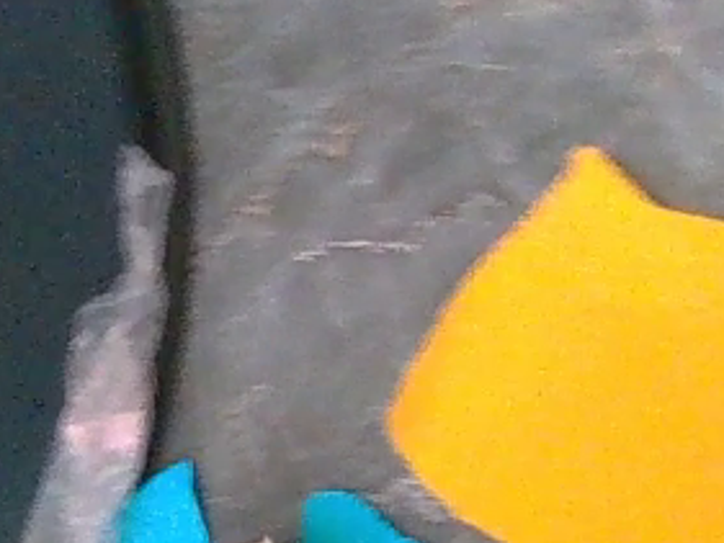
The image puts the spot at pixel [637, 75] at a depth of 6.0 inches.
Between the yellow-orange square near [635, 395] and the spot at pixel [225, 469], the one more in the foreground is the yellow-orange square near [635, 395].
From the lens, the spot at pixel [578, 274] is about 6.1 inches away.
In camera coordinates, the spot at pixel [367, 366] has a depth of 7.3 inches.
